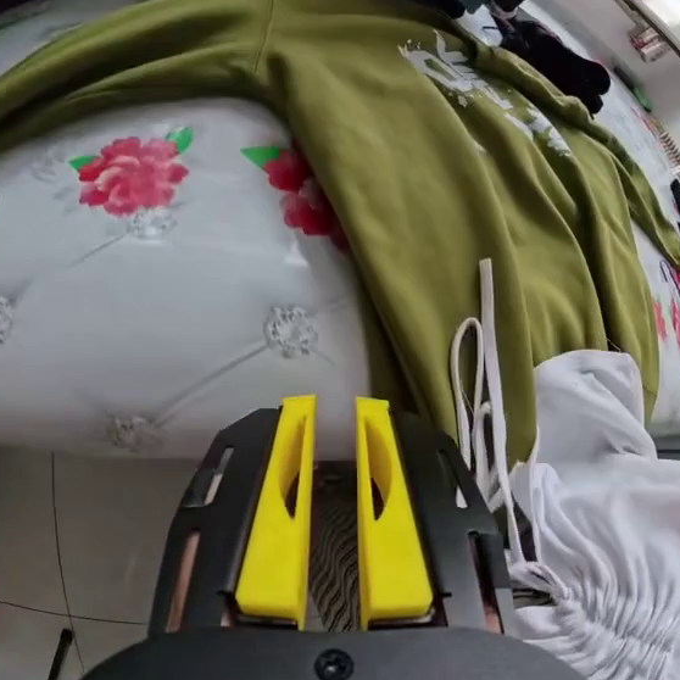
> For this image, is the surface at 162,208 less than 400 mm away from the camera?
Yes.
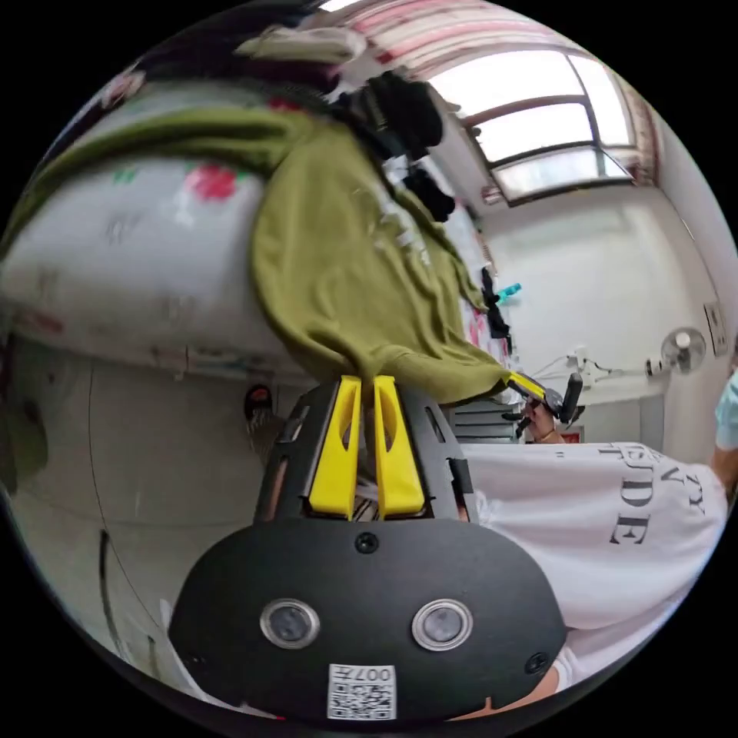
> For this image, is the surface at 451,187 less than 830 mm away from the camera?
No.
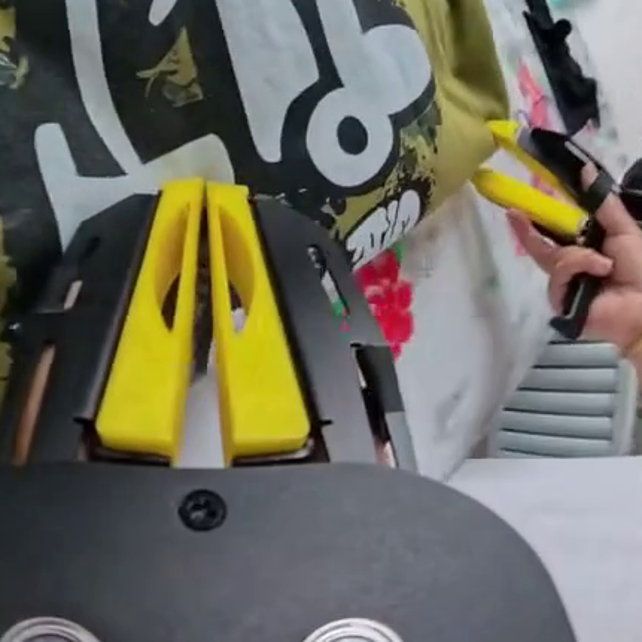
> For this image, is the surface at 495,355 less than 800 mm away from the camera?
Yes.
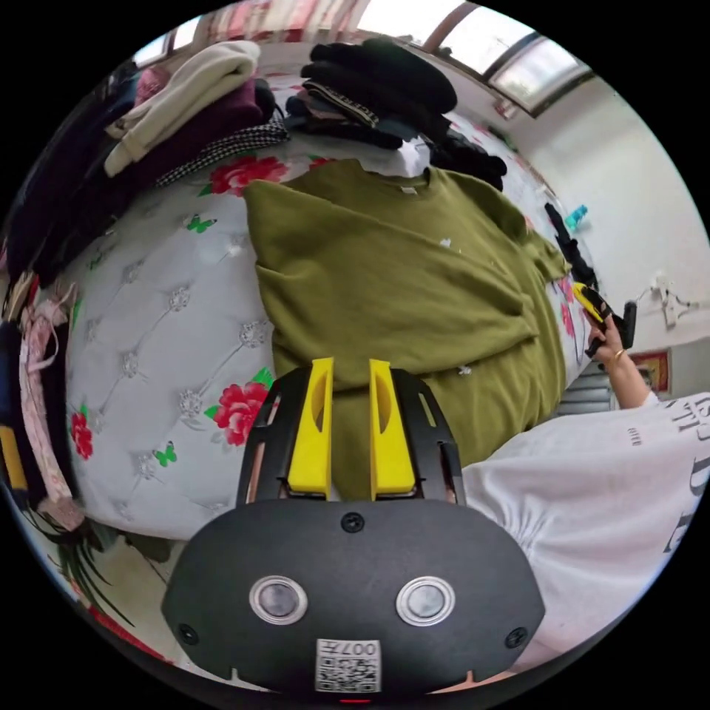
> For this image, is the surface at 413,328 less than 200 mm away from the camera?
No.
